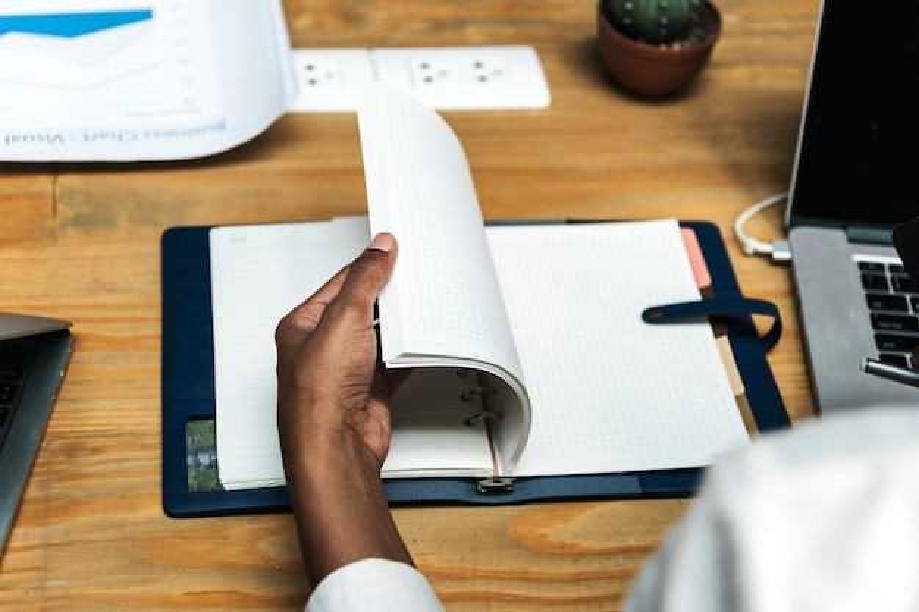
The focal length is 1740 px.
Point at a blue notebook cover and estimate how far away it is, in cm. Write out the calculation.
Pixel: (197, 394)
Endpoints: (166, 402), (774, 385)
Size in pixels = √((774 − 166)² + (402 − 385)²) = 608 px
Actual size ≈ 34.5 cm
Depth = focal length × actual size ÷ size in pixels = 1740 × 34.5 ÷ 608 = 98.7 cm
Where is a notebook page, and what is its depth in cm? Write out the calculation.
Pixel: (435, 248)
Endpoints: (385, 87), (508, 463)
Size in pixels = √((508 − 385)² + (463 − 87)²) = 396 px
Actual size ≈ 21.7 cm
Depth = focal length × actual size ÷ size in pixels = 1740 × 21.7 ÷ 396 = 95.3 cm
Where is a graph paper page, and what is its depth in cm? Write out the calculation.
Pixel: (611, 350)
Endpoints: (549, 226), (673, 467)
Size in pixels = √((673 − 549)² + (467 − 226)²) = 271 px
Actual size ≈ 15.9 cm
Depth = focal length × actual size ÷ size in pixels = 1740 × 15.9 ÷ 271 = 102.1 cm
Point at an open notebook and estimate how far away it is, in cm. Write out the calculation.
Pixel: (486, 332)
Endpoints: (165, 275), (772, 385)
Size in pixels = √((772 − 165)² + (385 − 275)²) = 617 px
Actual size ≈ 35.3 cm
Depth = focal length × actual size ÷ size in pixels = 1740 × 35.3 ÷ 617 = 99.5 cm
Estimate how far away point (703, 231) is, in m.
1.12
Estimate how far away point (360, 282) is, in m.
0.92
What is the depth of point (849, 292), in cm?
106.2
